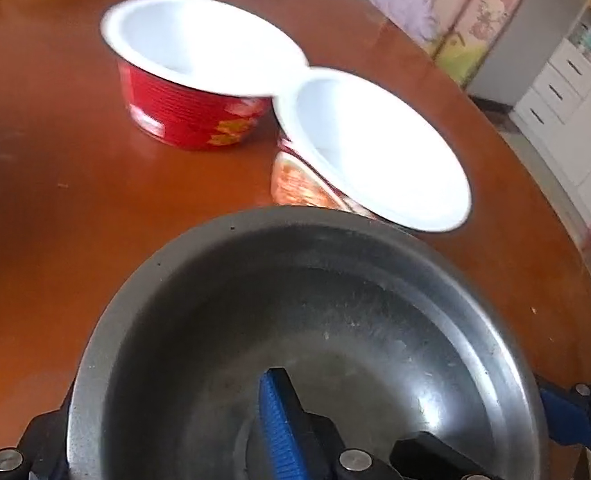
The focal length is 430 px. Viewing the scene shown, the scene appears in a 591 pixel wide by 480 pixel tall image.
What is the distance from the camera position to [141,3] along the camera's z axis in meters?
0.210

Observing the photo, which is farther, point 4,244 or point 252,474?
point 4,244

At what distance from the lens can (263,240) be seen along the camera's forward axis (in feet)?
0.426

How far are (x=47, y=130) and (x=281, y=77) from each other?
12.7 centimetres

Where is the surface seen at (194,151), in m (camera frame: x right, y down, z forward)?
(-0.054, -0.049, 0.226)

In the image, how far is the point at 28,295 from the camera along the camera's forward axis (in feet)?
0.468

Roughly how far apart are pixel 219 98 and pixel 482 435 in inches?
6.95

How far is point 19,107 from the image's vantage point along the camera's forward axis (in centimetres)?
19.7

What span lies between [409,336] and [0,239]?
171 millimetres

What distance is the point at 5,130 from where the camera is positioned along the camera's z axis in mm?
184

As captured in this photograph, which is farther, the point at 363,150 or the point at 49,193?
the point at 363,150

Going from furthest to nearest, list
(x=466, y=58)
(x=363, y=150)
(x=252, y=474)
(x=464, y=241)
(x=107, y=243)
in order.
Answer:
(x=466, y=58) → (x=464, y=241) → (x=363, y=150) → (x=107, y=243) → (x=252, y=474)

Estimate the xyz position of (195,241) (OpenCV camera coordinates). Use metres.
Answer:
(-0.028, 0.000, 0.116)

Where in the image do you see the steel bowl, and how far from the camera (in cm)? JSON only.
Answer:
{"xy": [336, 369], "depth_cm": 15.2}

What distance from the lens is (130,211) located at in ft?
0.610

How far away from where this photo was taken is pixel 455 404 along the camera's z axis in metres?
0.145

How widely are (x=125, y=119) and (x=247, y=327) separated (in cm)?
15.0

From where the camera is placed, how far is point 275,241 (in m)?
0.133
